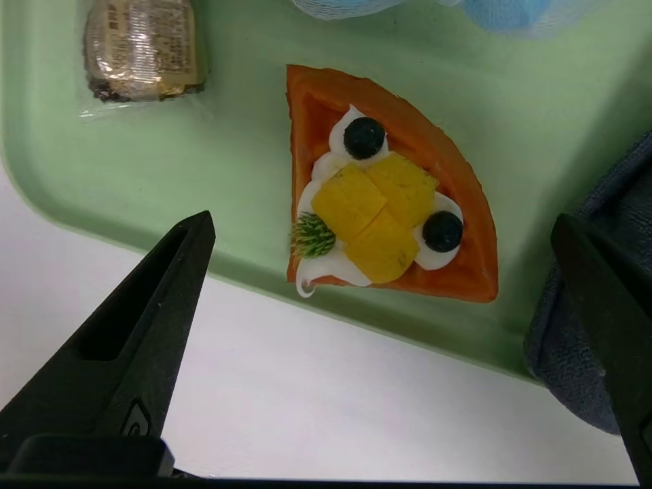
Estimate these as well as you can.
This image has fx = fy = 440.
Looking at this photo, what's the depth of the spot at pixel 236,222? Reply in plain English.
The spot at pixel 236,222 sits about 20.6 centimeters away.
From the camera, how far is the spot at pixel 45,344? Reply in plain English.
Depth: 25.9 centimeters.
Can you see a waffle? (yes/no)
yes
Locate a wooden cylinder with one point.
This image doesn't seem to have a wooden cylinder in it.
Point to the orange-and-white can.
I'd need a view that shows the orange-and-white can, and this one doesn't.
